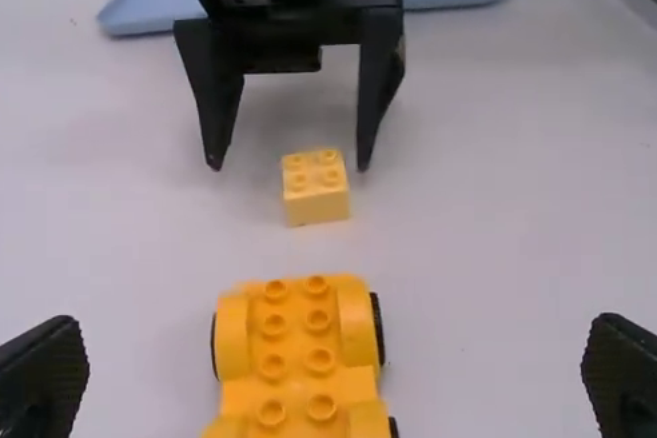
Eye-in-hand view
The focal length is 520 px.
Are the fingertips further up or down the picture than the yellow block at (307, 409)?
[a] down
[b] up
[b]
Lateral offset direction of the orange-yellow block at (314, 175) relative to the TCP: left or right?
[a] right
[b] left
[b]
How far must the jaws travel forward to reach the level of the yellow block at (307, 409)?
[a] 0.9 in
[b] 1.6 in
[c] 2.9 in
[b]
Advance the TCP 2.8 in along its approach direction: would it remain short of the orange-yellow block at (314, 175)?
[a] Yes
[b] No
[a]
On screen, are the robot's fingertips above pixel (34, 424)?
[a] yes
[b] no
[a]
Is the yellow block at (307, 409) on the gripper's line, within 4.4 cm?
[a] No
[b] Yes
[a]
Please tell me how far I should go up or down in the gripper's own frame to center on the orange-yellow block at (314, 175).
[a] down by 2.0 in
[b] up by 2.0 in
[a]
